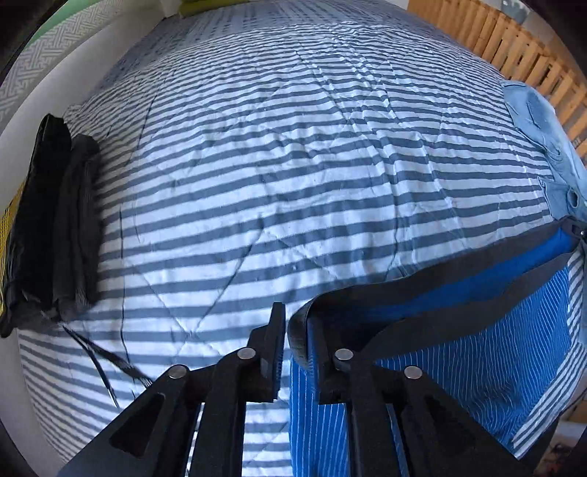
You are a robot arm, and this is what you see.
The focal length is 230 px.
Compute the depth of the striped bed cover located at (293, 165) in camera coordinates. A rough figure will do.

214 millimetres

Give me the range from the camera to the spot at (276, 232). A rough figure will do.

193 millimetres

If you measured from the camera, would the spot at (376, 104) or the spot at (306, 190) be closer?

The spot at (306, 190)

Depth reading at the spot at (476, 320)? A rough figure will do.

151 millimetres

Tell me how far into the scene the spot at (112, 316) sits, measured from the camera. A rough figure will do.

173 millimetres

